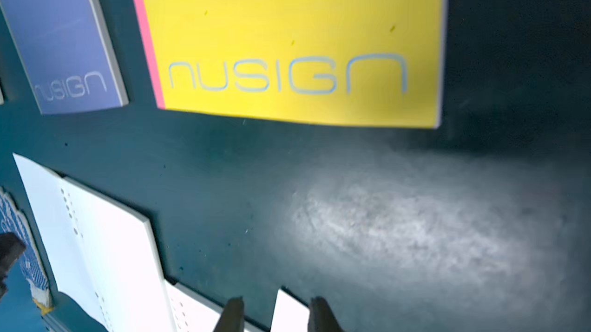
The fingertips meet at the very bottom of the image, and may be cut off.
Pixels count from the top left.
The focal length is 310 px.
Along the tool's pointing axis, how far past the tip is the yellow notebook? Answer in centimeters. Number only.
6.3
What left/right and up/down correction puts the yellow notebook dead ahead of the jaws? Answer in centimeters.
right 0.9; up 8.2
